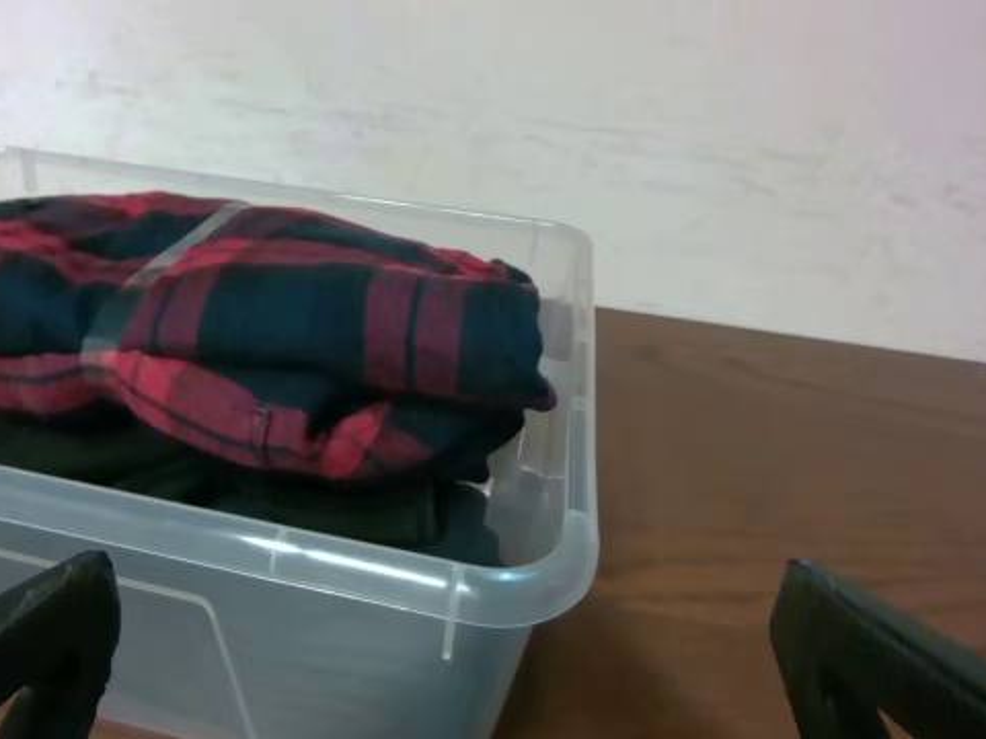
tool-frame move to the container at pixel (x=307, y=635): 4.0 centimetres left; 8.0 centimetres down; 7.1 centimetres forward
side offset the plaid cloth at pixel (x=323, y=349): 3.7 centimetres left
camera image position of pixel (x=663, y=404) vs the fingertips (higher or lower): higher
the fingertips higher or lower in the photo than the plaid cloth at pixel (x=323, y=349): lower
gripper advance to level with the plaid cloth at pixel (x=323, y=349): 11.5 centimetres
